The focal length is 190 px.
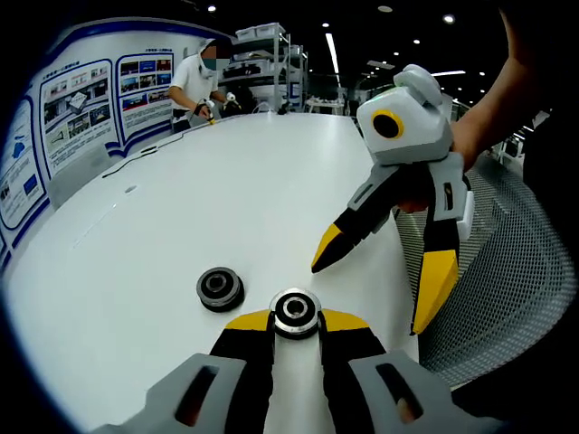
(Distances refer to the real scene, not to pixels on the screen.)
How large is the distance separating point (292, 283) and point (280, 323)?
55 mm

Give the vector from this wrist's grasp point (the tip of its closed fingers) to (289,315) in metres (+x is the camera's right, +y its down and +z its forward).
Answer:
(-0.007, 0.013, 0.019)

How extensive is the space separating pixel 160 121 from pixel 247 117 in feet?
5.21

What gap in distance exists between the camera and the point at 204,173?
1.334ft

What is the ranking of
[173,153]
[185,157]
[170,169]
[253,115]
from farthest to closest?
1. [253,115]
2. [173,153]
3. [185,157]
4. [170,169]

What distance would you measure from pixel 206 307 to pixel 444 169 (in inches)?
9.08

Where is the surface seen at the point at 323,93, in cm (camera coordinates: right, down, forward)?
(77.6, -332.2, 409.9)

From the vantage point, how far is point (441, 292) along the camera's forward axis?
0.259ft

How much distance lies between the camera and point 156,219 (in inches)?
10.43

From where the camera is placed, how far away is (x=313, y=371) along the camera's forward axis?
0.11 metres

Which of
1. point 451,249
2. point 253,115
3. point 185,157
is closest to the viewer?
point 451,249

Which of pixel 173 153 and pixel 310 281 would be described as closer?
pixel 310 281

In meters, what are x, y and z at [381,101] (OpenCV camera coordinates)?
(0.067, -0.092, 0.113)

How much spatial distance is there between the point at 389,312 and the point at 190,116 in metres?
1.71

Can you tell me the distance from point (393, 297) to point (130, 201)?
20.22 inches

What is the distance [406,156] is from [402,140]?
0.70 inches

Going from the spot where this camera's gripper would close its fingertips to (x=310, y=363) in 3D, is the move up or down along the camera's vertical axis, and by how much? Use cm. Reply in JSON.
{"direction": "down", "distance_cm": 5.1}

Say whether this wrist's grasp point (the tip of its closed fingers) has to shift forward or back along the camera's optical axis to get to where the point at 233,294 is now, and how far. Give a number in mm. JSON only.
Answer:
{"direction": "forward", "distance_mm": 35}

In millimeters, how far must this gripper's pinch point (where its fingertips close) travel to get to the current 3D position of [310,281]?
70

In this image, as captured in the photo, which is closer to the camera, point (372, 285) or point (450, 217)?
point (450, 217)

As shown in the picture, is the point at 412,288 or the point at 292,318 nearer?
the point at 292,318

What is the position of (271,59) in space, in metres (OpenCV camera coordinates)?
(-0.281, -2.136, 1.823)

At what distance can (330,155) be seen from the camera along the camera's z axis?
0.50m

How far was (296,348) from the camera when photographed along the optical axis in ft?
0.42

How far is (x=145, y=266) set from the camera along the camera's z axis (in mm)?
187

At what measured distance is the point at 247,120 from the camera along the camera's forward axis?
45.05 inches

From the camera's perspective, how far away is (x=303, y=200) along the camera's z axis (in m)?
0.30
